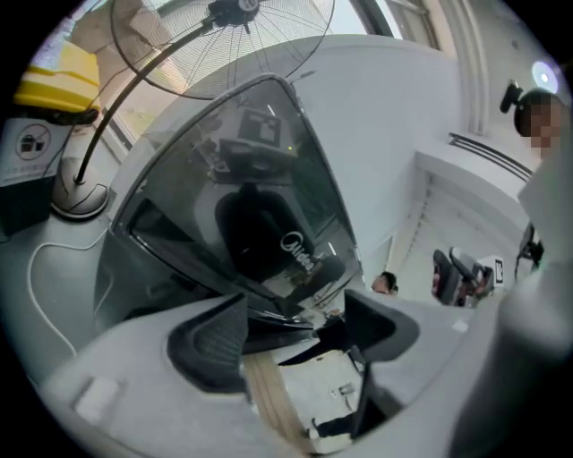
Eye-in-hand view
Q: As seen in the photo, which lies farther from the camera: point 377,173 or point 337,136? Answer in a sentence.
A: Point 377,173 is further away.
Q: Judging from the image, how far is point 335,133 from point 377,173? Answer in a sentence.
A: I get 58.7 cm.
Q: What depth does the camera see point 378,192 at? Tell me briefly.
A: 120.1 cm, roughly.
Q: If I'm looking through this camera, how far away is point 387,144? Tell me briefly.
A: 90.2 cm, roughly.
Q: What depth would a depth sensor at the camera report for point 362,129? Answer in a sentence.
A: I'd estimate 77.3 cm.
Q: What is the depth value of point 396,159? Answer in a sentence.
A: That's 102.7 cm.
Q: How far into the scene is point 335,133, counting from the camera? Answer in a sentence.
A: The camera is 75.0 cm from point 335,133.
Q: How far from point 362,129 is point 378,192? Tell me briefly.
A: Just about 66.7 cm.
